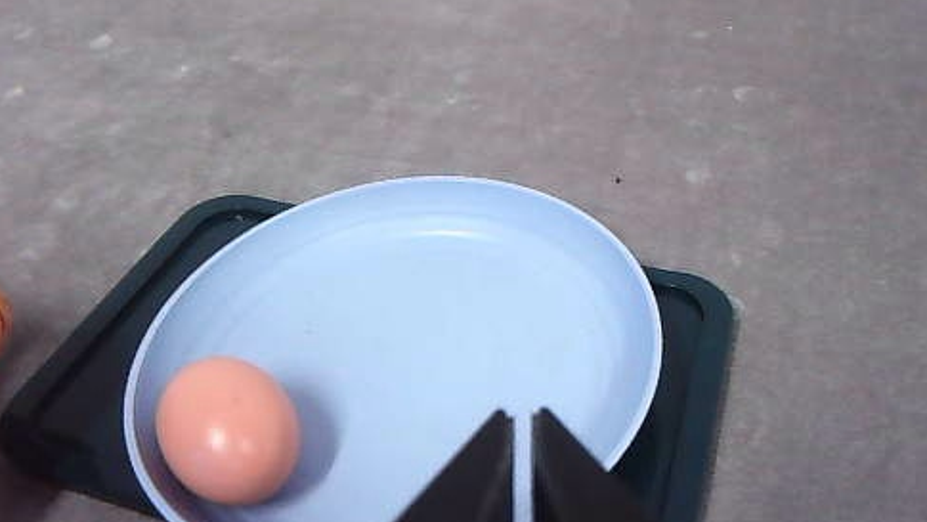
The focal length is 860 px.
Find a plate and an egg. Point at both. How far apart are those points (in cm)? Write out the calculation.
Plate: pixel (463, 268), depth ≈ 38.4 cm
Egg: pixel (228, 429), depth ≈ 28.9 cm
Gap in the image plane ≈ 8.7 cm
Depth gap = 38.4 − 28.9 = 9.5 cm
Total distance = √(gap in the image plane² + depth gap²) = √(8.7² + 9.5²) = 12.9 cm
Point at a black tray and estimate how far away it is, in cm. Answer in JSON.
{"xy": [694, 347], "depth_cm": 35.3}
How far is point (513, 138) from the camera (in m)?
0.480
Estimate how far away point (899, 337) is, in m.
0.358
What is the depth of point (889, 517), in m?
0.297
